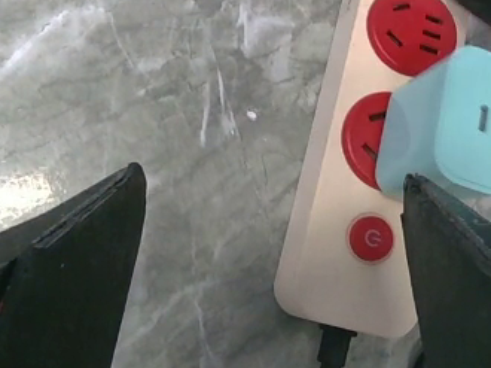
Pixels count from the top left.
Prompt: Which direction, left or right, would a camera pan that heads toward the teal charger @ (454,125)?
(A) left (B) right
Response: (B)

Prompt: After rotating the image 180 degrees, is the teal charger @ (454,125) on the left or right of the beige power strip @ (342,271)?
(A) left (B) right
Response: (A)

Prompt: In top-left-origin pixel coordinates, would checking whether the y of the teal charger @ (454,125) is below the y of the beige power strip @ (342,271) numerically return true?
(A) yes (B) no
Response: (A)

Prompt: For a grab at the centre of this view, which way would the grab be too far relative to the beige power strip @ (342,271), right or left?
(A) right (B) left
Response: (B)

